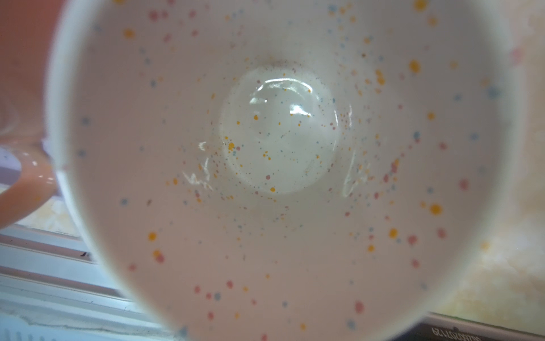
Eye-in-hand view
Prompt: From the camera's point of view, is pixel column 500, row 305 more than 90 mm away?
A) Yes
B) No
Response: A

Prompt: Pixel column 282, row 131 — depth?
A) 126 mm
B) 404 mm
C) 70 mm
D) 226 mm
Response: A

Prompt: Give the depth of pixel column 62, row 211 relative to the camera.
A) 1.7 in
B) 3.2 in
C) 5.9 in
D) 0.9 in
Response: C

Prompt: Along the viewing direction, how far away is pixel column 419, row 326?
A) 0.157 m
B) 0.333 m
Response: A

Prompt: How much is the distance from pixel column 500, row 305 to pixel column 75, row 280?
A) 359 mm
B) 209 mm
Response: A

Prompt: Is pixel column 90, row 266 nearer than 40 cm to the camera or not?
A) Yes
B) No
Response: A

